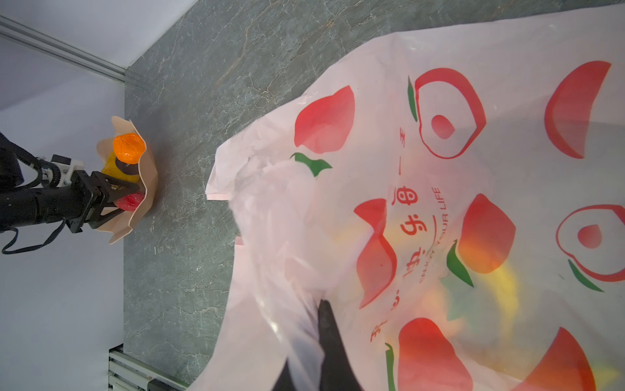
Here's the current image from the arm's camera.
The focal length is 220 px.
In camera coordinates, point (143, 232) has a depth of 50.8 centimetres.
Measured point to point, point (181, 141) and point (565, 282) are 55.5 centimetres apart.
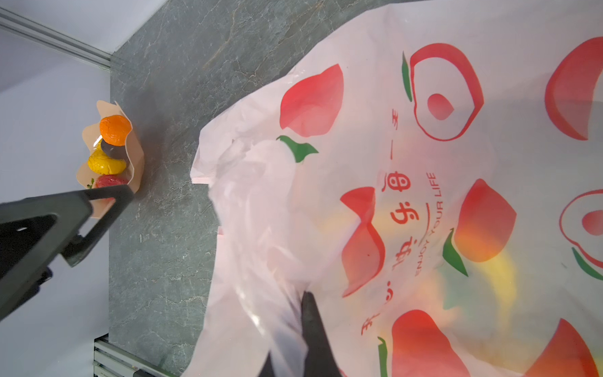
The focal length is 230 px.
In camera coordinates, point (85, 41) has a depth of 58.8 centimetres.
Measured point to point, point (118, 255) and point (85, 41) are 54.7 centimetres apart.
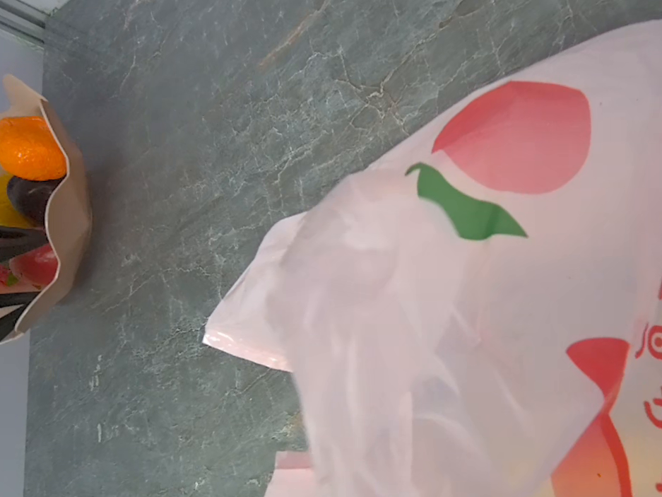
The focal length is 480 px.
In camera coordinates, point (85, 309) has a depth of 55.5 centimetres.
Measured point to point, point (71, 348) and point (189, 384) are 20.8 centimetres apart.
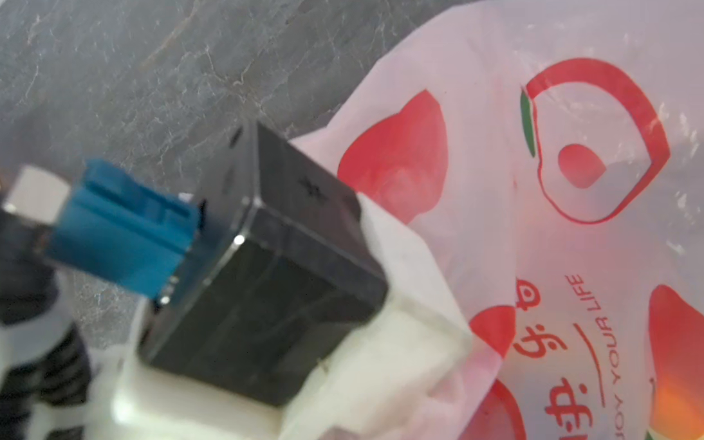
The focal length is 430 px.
In camera coordinates, point (286, 188) has a depth of 6.4 centimetres.
Measured point to point, point (6, 118) and point (387, 286) are 64.2 centimetres apart.
